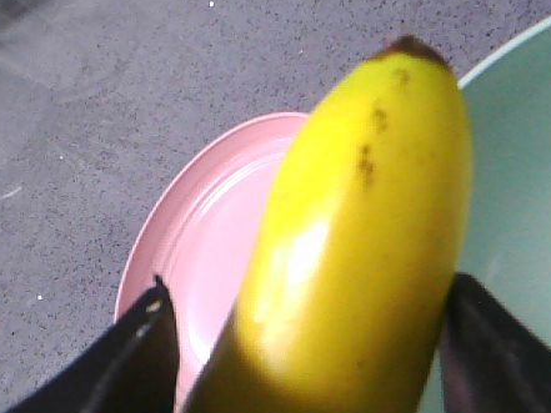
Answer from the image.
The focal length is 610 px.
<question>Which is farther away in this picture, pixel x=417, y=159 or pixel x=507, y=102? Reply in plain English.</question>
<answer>The farther one is pixel x=507, y=102.</answer>
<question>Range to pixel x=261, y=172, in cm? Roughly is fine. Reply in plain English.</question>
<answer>40 centimeters or so.</answer>
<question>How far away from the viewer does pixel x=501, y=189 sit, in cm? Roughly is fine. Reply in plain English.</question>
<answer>The depth is 21 centimeters.</answer>
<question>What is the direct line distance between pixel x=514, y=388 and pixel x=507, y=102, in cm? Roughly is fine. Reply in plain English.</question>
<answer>My estimate is 14 centimeters.</answer>
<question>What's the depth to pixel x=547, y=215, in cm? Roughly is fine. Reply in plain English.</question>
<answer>About 22 centimeters.</answer>
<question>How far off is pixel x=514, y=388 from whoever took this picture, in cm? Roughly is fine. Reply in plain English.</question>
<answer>8 centimeters or so.</answer>
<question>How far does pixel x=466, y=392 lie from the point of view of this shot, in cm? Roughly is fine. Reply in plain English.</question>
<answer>9 centimeters or so.</answer>
